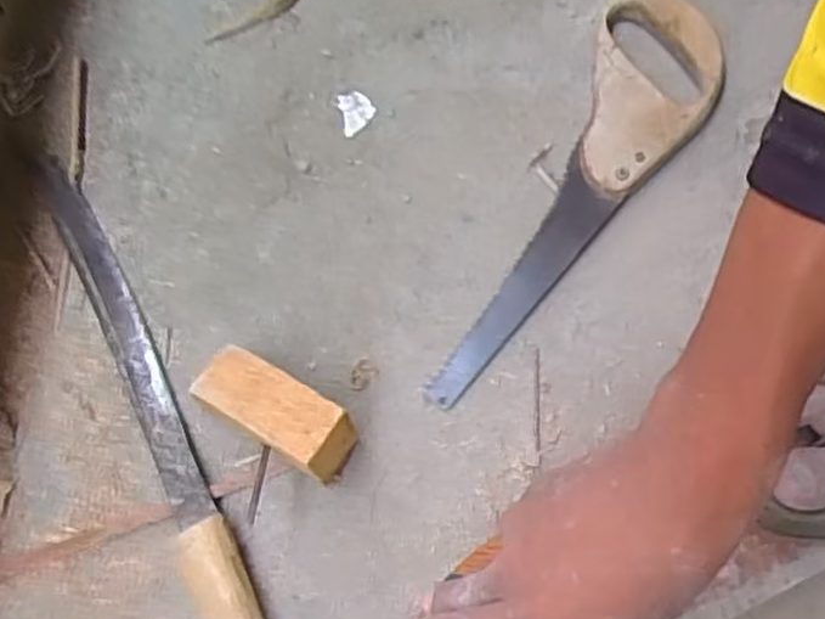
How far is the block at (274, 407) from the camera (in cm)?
48.8
